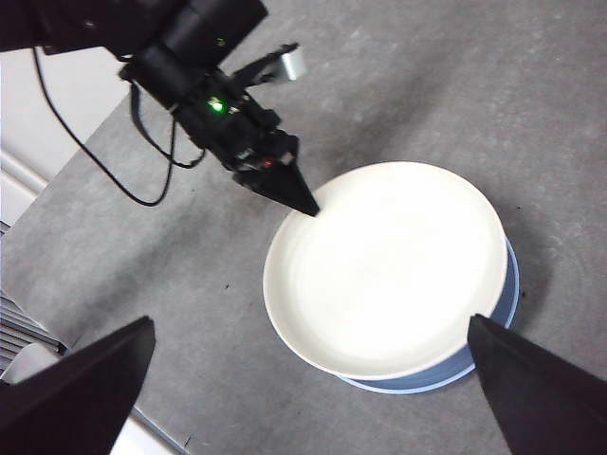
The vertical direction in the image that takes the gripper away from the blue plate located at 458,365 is up.
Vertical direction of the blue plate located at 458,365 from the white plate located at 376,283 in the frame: down
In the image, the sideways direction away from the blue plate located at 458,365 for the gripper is left.
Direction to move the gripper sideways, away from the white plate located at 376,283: left.
